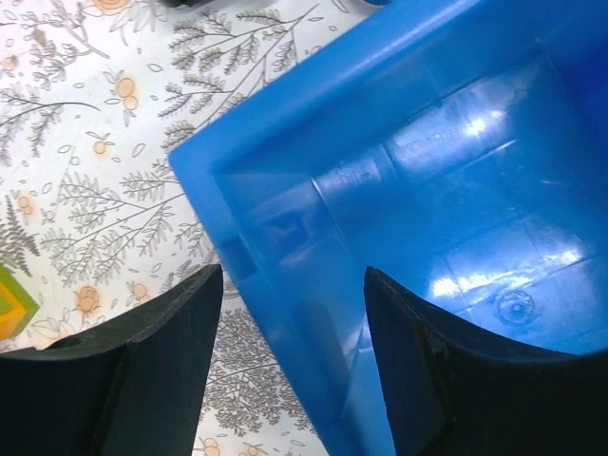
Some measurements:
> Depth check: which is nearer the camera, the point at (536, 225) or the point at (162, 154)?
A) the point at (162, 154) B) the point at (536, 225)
B) the point at (536, 225)
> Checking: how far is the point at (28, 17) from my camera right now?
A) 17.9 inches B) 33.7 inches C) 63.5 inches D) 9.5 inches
D) 9.5 inches
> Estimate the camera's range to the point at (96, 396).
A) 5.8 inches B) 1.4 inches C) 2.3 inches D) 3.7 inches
C) 2.3 inches
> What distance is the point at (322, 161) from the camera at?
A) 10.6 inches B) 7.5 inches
B) 7.5 inches
